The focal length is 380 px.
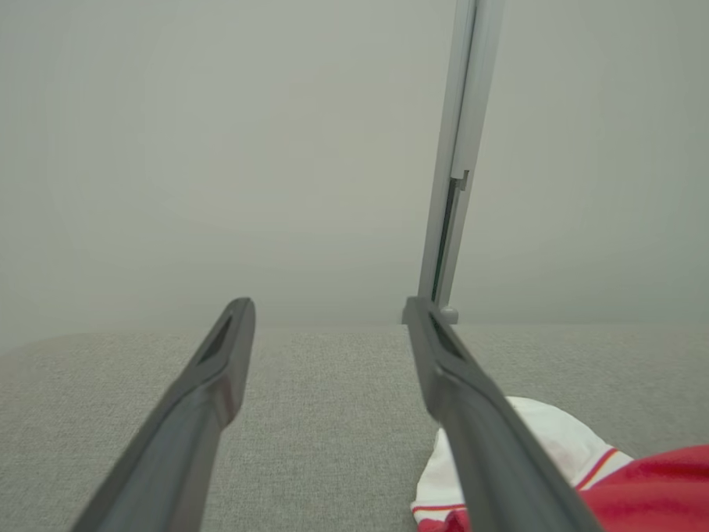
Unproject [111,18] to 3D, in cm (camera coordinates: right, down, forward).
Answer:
(-36.1, -37.0, 55.5)

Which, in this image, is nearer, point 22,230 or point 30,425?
point 30,425

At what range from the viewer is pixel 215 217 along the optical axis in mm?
682

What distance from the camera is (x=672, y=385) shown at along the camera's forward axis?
0.353m

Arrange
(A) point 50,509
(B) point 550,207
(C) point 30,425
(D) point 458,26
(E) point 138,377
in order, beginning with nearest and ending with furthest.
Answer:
(A) point 50,509 → (C) point 30,425 → (E) point 138,377 → (D) point 458,26 → (B) point 550,207

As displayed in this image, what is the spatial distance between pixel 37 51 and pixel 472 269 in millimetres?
811

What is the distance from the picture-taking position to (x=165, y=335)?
42.0 centimetres

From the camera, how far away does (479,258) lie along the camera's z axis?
741 millimetres

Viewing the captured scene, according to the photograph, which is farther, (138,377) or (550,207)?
(550,207)

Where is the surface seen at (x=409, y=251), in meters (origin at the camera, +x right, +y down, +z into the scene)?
(0.106, -0.026, 0.739)

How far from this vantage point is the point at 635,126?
66.5 cm

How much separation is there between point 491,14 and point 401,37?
138mm

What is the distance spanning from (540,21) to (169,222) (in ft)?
2.263

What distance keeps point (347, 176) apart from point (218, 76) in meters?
0.256

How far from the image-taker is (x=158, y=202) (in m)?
0.664

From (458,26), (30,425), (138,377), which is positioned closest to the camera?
(30,425)

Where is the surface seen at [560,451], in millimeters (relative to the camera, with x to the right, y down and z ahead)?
(135, 122, 247)

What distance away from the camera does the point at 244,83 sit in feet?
1.991

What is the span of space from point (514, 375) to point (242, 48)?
0.588 metres

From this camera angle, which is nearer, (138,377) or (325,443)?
(325,443)

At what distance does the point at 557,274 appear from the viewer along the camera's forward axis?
0.763 metres

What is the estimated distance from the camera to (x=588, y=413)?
0.309 meters

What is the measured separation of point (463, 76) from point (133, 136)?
1.796 feet
